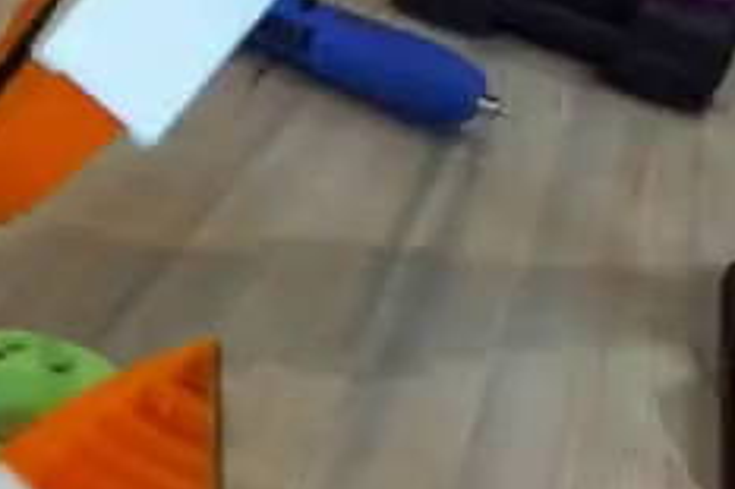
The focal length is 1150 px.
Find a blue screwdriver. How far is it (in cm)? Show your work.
Position in the image: (370, 58)
Endpoints: (363, 102), (399, 28)
Size in pixels = √((399 − 363)² + (102 − 28)²) = 82 px
Actual size ≈ 4.7 cm
Distance from the camera = focal length × actual size / size in pixels = 1150 × 4.7 / 82 = 65.9 cm
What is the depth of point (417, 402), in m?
0.458
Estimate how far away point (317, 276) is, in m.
0.519
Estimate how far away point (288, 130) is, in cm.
63.3
